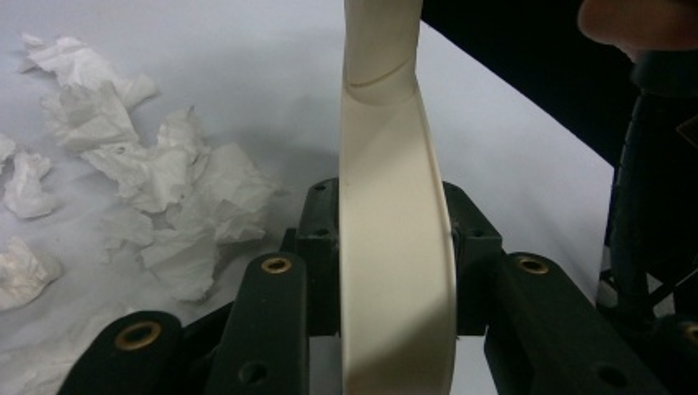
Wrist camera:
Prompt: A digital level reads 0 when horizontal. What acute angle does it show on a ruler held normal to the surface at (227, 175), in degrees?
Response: 53°

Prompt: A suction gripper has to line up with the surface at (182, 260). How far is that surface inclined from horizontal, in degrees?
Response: 55°

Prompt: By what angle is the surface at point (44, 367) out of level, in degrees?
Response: 1°

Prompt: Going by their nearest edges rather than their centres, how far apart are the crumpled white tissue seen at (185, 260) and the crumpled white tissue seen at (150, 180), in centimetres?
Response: 1.0 centimeters

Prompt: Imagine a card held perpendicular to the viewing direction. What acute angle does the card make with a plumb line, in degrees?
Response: 47°

